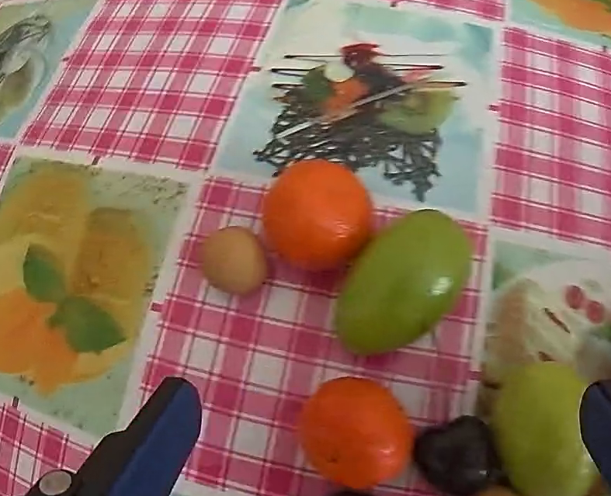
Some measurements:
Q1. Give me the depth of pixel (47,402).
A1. 175 mm.

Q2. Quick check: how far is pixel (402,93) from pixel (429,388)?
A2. 134 mm.

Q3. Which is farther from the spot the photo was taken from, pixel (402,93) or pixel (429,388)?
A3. Pixel (402,93).

